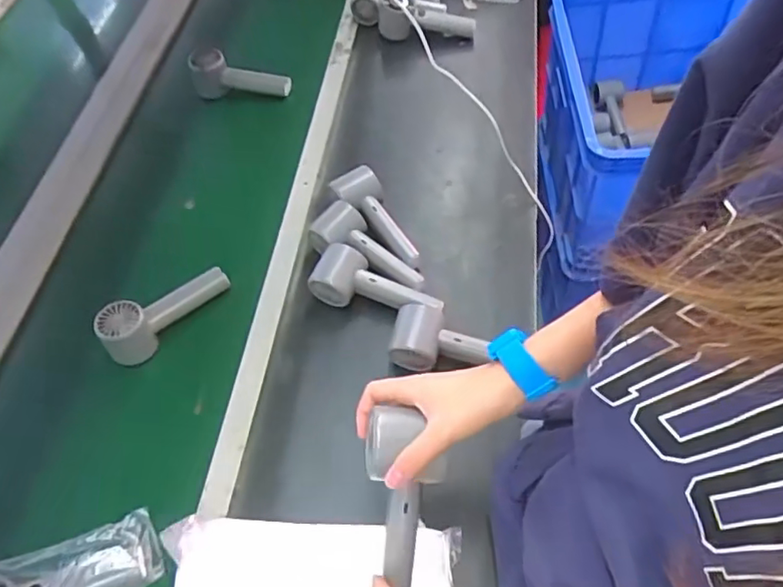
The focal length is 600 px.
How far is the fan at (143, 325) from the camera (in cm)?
71.0
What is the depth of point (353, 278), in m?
0.68
